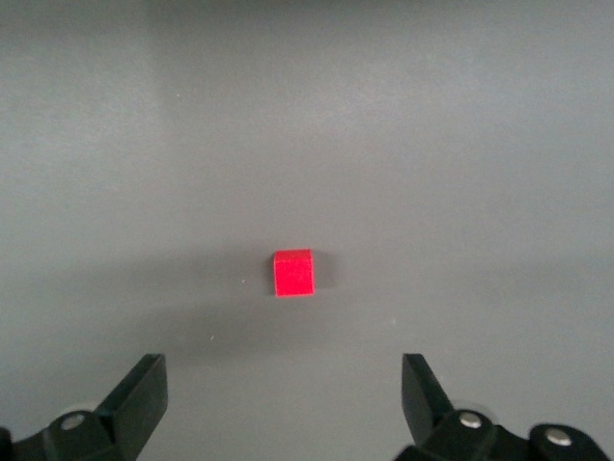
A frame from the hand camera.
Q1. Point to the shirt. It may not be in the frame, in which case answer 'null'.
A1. null

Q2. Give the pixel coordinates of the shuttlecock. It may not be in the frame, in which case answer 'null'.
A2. null

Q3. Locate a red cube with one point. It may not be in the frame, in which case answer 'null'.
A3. (x=294, y=273)

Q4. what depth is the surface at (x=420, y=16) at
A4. approx. 36 centimeters

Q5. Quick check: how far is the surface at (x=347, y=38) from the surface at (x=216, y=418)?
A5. approx. 41 centimeters

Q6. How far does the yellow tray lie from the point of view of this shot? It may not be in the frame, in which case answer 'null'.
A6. null

